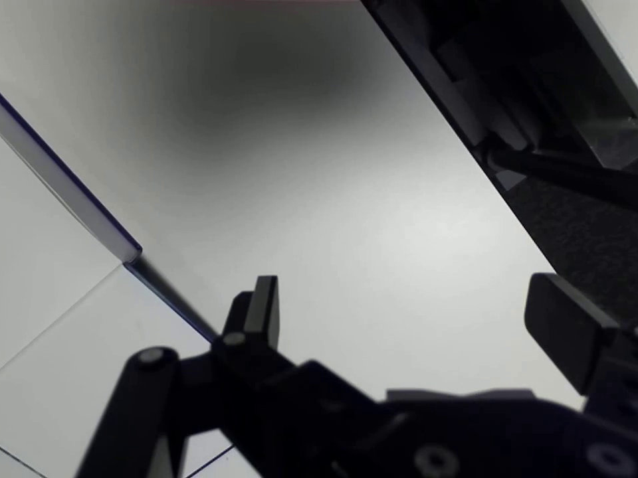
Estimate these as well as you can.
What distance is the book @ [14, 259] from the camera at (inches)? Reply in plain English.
The depth at the book @ [14, 259] is 15.5 in.
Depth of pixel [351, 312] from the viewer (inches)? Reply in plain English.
From the look of it, pixel [351, 312] is 15.8 in from the camera.
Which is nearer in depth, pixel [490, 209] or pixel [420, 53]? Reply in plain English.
Of pixel [420, 53] and pixel [490, 209], the one nearer the lens is pixel [490, 209].
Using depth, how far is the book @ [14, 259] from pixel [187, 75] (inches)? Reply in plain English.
The distance separating the book @ [14, 259] and pixel [187, 75] is roughly 8.7 in.
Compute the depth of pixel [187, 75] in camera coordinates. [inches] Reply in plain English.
Seen from the camera, pixel [187, 75] lies at a depth of 14.2 in.
